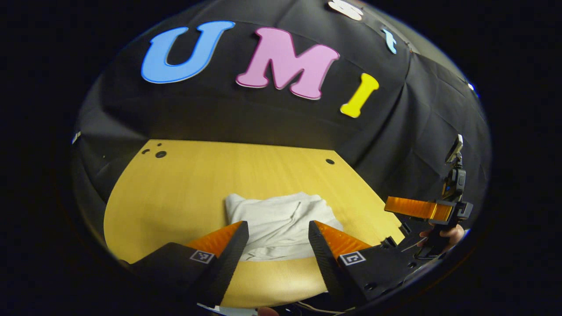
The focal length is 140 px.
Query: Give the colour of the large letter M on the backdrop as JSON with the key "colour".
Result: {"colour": "pink"}
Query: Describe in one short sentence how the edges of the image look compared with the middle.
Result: The edges fall off into black around a rounded, fisheye-style view.
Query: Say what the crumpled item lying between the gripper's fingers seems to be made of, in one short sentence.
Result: It seems to be made of soft fabric.
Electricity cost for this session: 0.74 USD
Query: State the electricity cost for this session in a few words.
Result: 0.74 USD
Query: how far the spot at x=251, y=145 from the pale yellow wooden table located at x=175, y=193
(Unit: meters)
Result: 0.496 metres
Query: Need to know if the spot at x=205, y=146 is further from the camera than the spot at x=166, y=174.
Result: yes
